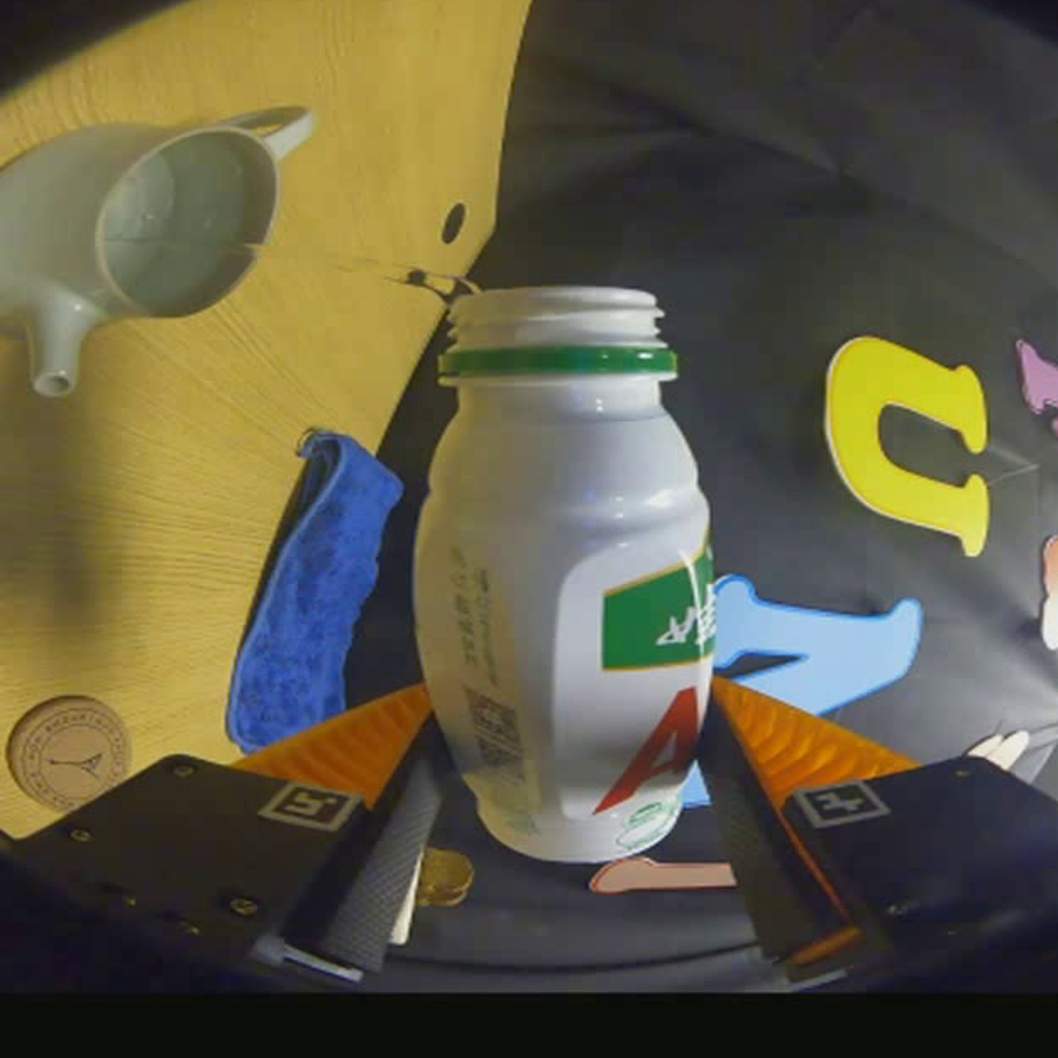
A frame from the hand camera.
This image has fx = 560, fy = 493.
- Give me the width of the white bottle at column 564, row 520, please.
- 52 millimeters.
